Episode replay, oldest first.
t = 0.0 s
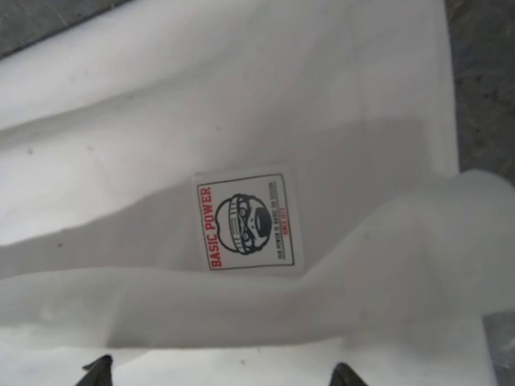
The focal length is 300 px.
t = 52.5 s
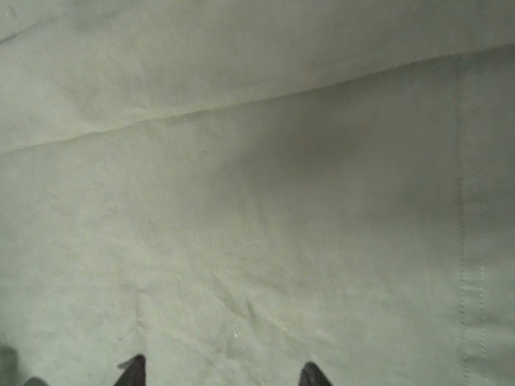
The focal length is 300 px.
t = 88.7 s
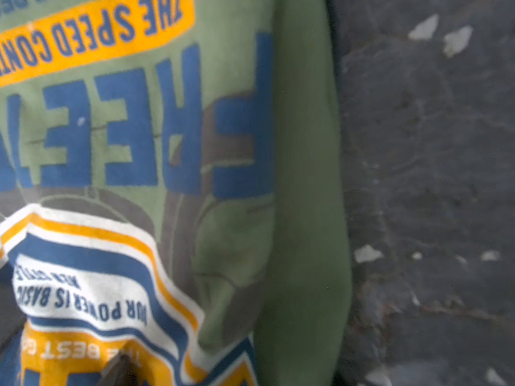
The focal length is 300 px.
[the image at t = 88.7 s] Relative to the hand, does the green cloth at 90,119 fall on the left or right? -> Left
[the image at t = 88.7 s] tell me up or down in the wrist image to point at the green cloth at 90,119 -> Up
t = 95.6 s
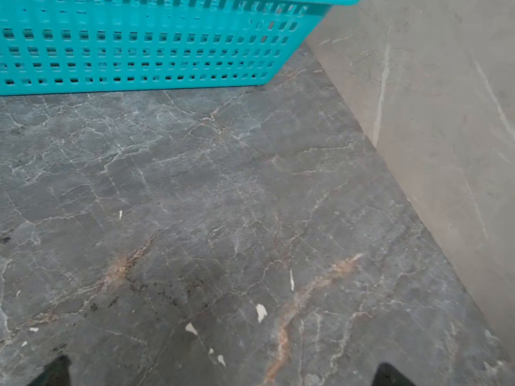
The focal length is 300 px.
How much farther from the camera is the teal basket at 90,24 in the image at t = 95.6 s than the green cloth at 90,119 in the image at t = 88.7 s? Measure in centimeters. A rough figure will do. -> 11 cm
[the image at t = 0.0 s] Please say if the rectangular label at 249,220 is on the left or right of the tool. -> Right
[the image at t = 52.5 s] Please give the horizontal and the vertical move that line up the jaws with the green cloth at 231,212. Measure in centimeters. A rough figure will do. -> Right 1 cm, then up 1 cm
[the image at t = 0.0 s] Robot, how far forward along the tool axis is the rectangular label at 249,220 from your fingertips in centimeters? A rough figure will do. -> Approximately 5 cm
